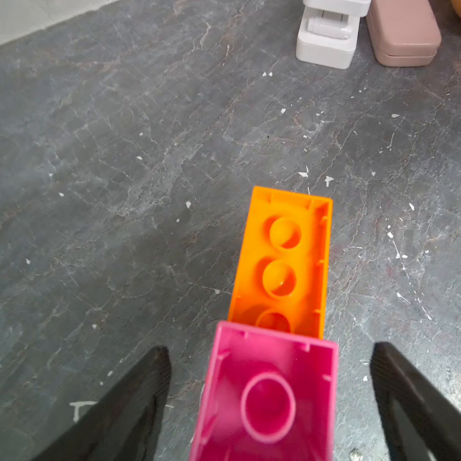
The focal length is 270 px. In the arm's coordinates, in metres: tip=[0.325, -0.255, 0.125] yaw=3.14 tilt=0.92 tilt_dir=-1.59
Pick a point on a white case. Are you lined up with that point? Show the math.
White case: at (330, 32)
Going straight down, the gripper lands at: (271, 363)
Gap right in the image: about 0.069 m
Gap up in the image: about 0.298 m
Image right, in the arm's axes = (cos(yaw), sin(yaw)) = (cos(3.14), sin(3.14)) = (-1.000, 0.002)
Image up, in the arm's axes = (-sin(yaw), cos(yaw)) = (-0.002, -1.000)
Move = gap right * image right + gap up * image up = 0.069 * (-1.000, 0.002) + 0.298 * (-0.002, -1.000) = (-0.070, -0.298) m
Target = tip + move = (0.325, -0.255) + (-0.070, -0.298) = (0.255, -0.553) m
Distance to move = sqrt((-0.070)^2 + (-0.298)^2) = 0.306 m
Lined up (within 0.02 m)? 0.306 >= 0.02, so no
